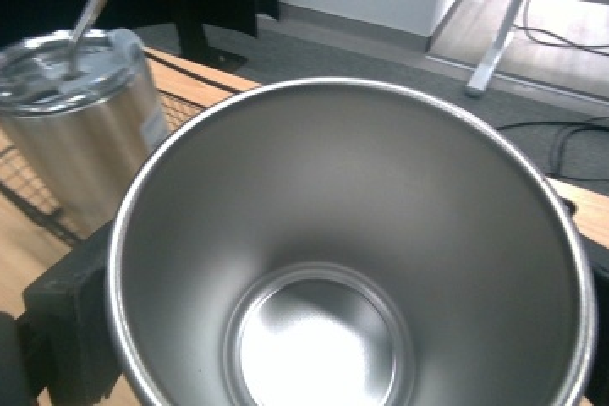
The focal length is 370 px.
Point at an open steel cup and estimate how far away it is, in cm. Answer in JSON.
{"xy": [344, 254], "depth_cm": 10.8}
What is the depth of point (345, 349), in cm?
10.2
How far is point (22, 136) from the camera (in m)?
0.193
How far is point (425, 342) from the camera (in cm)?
9.6
